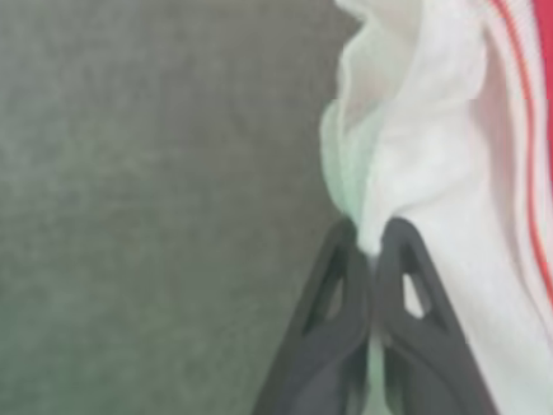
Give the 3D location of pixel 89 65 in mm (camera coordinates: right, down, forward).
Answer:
(-40, -31, 139)

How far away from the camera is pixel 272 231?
0.504 feet

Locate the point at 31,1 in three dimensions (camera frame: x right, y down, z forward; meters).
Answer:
(-0.051, -0.043, 0.136)

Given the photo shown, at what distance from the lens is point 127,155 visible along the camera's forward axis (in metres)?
0.141

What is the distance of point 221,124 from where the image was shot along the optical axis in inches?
5.96

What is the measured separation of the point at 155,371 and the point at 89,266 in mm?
25

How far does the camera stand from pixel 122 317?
13.6 cm

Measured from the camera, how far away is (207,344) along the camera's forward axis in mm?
144

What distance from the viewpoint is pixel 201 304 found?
0.473ft

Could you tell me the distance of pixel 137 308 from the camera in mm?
138

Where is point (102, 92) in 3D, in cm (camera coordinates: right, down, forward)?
(-3.7, -2.5, 14.0)

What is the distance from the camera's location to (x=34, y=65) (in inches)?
5.29

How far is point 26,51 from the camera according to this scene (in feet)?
0.440
